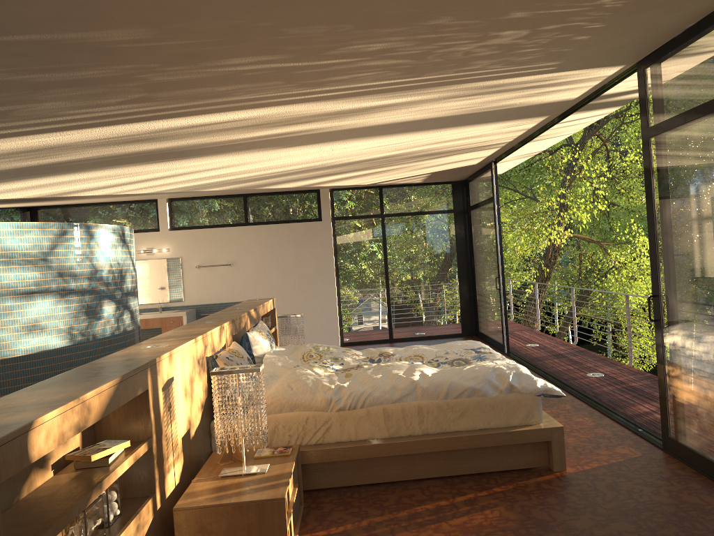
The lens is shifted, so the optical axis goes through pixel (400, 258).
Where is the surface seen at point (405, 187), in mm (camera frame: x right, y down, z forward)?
(86, -1130, 9762)

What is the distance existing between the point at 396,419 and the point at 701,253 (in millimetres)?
1976

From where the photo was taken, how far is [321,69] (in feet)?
8.54

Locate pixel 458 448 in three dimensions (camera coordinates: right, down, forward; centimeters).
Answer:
(34, 112, 365)

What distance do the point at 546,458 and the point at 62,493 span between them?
2.69m

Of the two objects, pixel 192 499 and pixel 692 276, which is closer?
pixel 192 499

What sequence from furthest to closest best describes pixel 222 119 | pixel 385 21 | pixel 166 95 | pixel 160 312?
1. pixel 160 312
2. pixel 222 119
3. pixel 166 95
4. pixel 385 21

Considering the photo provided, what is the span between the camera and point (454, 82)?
3.36 meters

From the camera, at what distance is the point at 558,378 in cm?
624

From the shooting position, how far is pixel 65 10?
1625 mm

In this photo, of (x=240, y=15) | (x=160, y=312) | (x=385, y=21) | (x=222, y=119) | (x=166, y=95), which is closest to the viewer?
(x=240, y=15)

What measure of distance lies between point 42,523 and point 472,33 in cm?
233

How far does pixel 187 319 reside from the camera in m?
8.91

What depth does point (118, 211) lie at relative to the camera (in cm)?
939

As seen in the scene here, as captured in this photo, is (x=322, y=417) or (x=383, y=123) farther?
(x=383, y=123)

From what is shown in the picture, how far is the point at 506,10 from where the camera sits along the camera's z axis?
2.39 metres

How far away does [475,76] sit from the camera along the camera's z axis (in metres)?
3.32

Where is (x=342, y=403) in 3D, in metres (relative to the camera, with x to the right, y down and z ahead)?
(-0.35, 0.87, 3.70)

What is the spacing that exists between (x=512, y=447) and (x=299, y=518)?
52.5 inches

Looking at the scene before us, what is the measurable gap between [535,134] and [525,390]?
320 centimetres

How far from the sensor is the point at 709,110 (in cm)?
319

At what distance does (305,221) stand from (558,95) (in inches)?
229

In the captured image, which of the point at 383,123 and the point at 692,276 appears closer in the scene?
the point at 692,276
